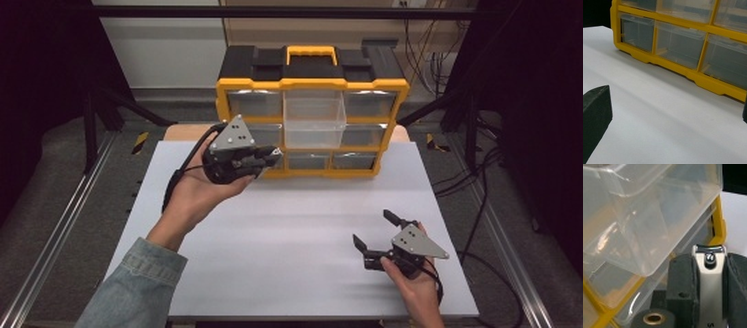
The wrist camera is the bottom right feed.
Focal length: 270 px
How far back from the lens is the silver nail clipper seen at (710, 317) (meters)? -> about 0.092 meters
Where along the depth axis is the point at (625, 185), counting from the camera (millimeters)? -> about 125 millimeters
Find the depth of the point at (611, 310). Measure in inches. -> about 11.3 inches
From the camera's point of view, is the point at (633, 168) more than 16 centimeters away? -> no
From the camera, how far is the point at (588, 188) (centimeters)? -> about 14.1 centimeters
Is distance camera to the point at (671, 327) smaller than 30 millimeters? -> no
